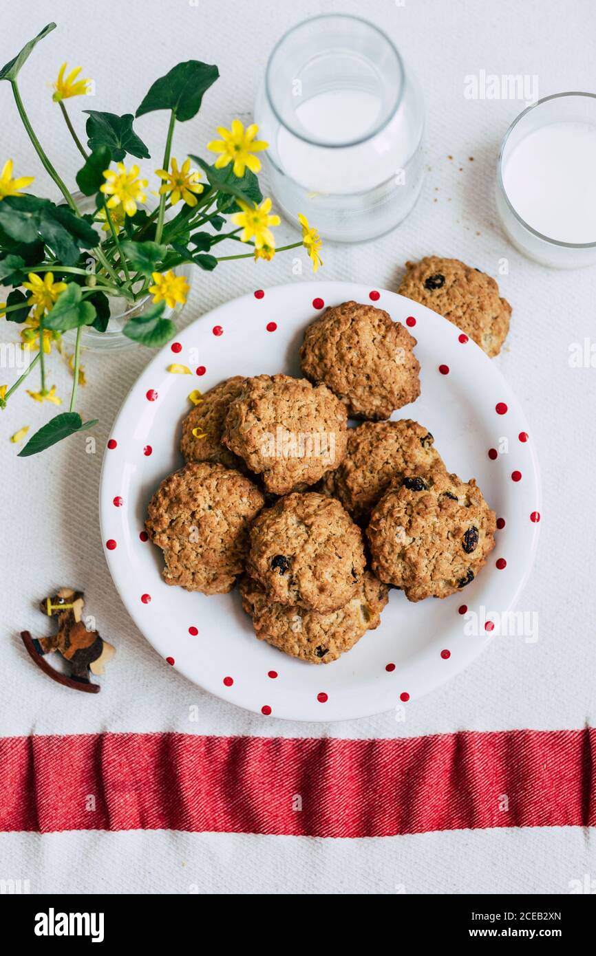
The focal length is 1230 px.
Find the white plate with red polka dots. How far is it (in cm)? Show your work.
Location: (407, 626)
Endpoints: (100, 492), (537, 534)
Apparent span = sqrt((537 - 100)**2 + (534 - 492)**2) = 439 px
True span ~ 24.1 cm
Depth = focal length * true span / apparent span = 1230 * 24.1 / 439 = 67.5 cm
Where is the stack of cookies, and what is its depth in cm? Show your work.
Location: (318, 492)
Endpoints: (250, 615), (411, 336)
Apparent span = sqrt((411 - 250)**2 + (615 - 336)**2) = 322 px
True span ~ 17.1 cm
Depth = focal length * true span / apparent span = 1230 * 17.1 / 322 = 65.3 cm
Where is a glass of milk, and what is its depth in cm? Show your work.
Location: (341, 127)
Endpoints: (323, 16), (360, 240)
Apparent span = sqrt((360 - 323)**2 + (240 - 16)**2) = 227 px
True span ~ 12.4 cm
Depth = focal length * true span / apparent span = 1230 * 12.4 / 227 = 67.2 cm
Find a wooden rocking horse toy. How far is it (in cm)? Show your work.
Location: (70, 642)
Endpoints: (54, 595), (90, 693)
Apparent span = sqrt((90 - 54)**2 + (693 - 595)**2) = 104 px
True span ~ 6.1 cm
Depth = focal length * true span / apparent span = 1230 * 6.1 / 104 = 72.1 cm
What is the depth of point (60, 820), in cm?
72.9
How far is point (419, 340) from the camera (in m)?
0.681
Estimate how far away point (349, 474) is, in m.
0.671
